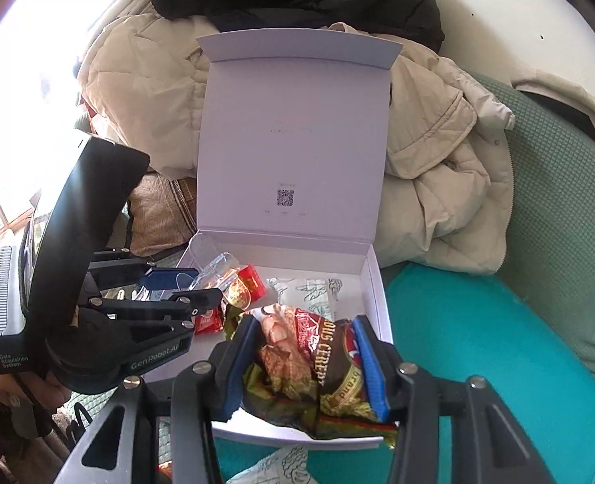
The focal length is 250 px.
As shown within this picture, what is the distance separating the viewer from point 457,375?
0.695 ft

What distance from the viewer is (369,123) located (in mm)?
255

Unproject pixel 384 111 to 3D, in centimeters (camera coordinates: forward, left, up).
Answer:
(25.0, -10.1, 15.7)

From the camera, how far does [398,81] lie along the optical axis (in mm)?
296

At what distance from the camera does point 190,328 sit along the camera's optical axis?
0.389 feet

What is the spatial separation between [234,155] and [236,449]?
1.014ft

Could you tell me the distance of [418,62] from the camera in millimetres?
308

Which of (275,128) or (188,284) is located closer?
(188,284)

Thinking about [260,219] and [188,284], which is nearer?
[188,284]

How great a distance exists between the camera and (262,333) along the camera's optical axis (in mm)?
108

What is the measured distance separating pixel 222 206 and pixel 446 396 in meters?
0.286

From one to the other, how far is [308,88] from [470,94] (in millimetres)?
254

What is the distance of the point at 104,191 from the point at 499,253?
445 millimetres

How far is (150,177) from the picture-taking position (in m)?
0.348

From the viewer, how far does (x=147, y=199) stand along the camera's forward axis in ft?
1.088

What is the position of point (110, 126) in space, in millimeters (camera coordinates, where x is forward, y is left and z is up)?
(240, 259, 165)

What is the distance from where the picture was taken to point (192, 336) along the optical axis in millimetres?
117

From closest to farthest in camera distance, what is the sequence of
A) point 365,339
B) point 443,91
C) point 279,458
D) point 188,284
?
1. point 365,339
2. point 279,458
3. point 188,284
4. point 443,91

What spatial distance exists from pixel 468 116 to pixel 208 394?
426 mm

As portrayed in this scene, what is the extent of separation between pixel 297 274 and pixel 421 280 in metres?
0.182

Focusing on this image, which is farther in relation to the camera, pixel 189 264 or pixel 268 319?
pixel 189 264

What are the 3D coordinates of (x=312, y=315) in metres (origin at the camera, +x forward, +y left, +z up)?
(0.111, -0.007, -0.034)

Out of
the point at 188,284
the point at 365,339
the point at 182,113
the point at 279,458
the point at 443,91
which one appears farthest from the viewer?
the point at 443,91
